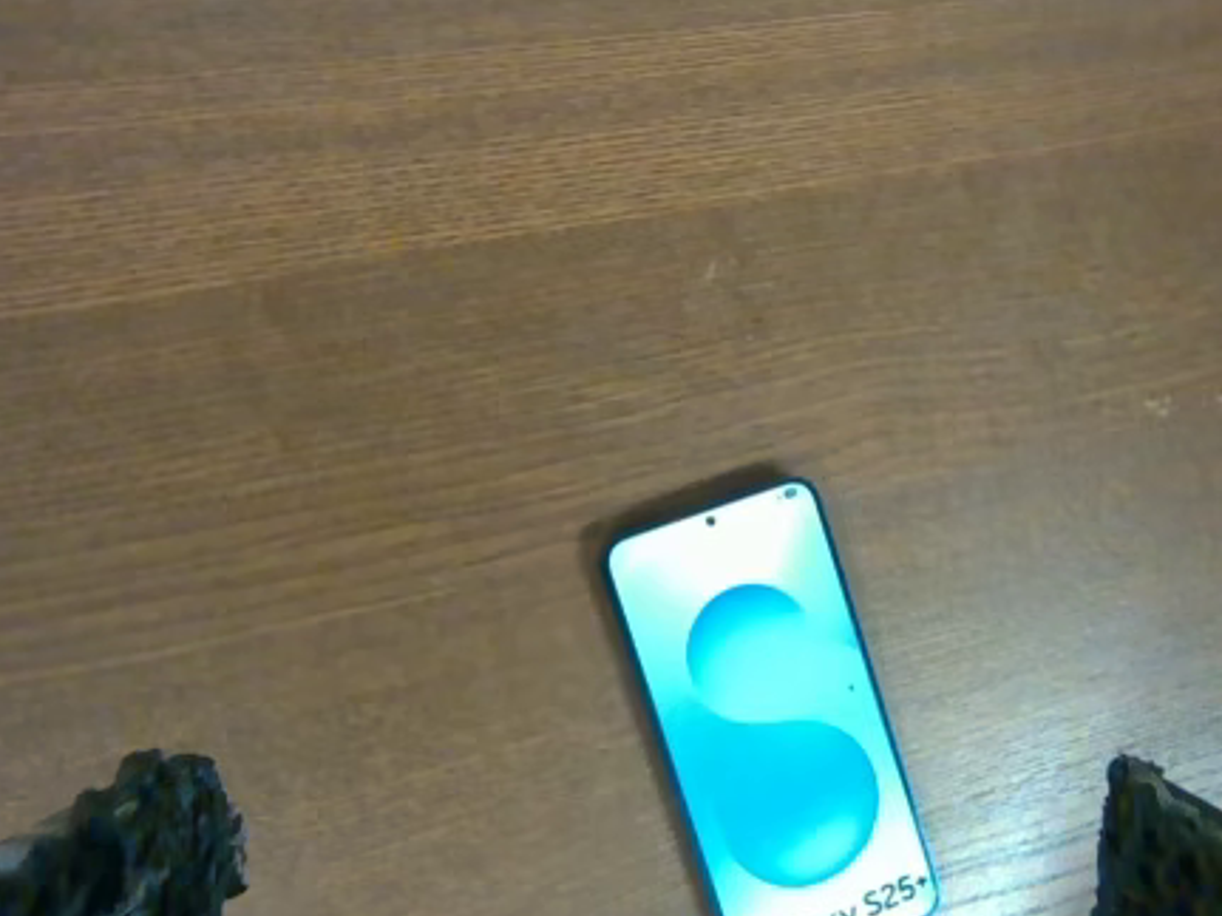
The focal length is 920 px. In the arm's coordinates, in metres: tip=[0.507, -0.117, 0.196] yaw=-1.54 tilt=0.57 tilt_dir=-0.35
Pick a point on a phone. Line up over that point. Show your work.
Phone: pixel (727, 577)
Where the gripper would land: (533, 637)
Offset right in the picture ≈ 0.061 m
Offset up in the picture ≈ 0.020 m
Picture right, in the arm's axes = (cos(yaw), sin(yaw)) = (cos(-1.54), sin(-1.54)) = (0.031, -1.000)
Picture up, in the arm's axes = (-sin(yaw), cos(yaw)) = (1.000, 0.031)
Move = offset right × picture right + offset up × picture up = 0.061 × (0.031, -1.000) + 0.020 × (1.000, 0.031) = (0.022, -0.060) m
New position = tip + move = (0.507, -0.117) + (0.022, -0.060) = (0.529, -0.177) m
Distance to move = √(0.022² + (-0.060)²) = 0.064 m
Lined up to begin with (within 0.02 m)? 0.064 ≥ 0.02, so no
